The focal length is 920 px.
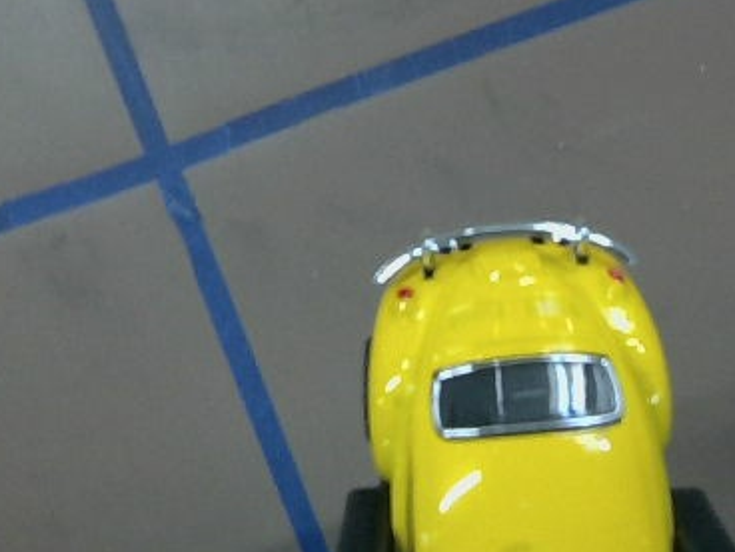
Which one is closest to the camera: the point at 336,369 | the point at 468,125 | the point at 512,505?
the point at 512,505

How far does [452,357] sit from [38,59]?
0.862 feet

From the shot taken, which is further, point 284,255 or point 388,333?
point 284,255

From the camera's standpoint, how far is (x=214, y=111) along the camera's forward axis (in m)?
0.339

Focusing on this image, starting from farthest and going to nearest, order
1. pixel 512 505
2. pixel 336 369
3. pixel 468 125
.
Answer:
pixel 336 369
pixel 468 125
pixel 512 505

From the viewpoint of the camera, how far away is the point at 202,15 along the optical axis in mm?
333

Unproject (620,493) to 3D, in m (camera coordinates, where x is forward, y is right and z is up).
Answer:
(0.131, 0.036, -0.031)

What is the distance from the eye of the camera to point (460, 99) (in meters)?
0.323

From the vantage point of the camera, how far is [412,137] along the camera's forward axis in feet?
1.078

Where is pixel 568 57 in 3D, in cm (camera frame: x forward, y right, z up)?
(31.4, 7.0, 7.7)

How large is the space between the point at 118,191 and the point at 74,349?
0.062 m

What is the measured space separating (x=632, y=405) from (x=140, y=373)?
0.257m

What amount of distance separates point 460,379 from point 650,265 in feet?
0.678

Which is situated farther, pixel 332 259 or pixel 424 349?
pixel 332 259

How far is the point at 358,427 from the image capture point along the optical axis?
1.148ft

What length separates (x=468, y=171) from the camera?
1.074 ft

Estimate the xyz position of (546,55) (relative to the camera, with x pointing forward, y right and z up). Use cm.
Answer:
(31.6, 6.3, 7.8)

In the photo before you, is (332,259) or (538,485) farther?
(332,259)

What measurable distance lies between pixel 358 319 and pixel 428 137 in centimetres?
7.1

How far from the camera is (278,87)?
1.093 feet

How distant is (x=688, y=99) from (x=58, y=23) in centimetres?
22.8

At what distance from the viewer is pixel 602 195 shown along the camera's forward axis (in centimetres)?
32.1

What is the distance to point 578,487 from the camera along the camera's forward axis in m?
0.130
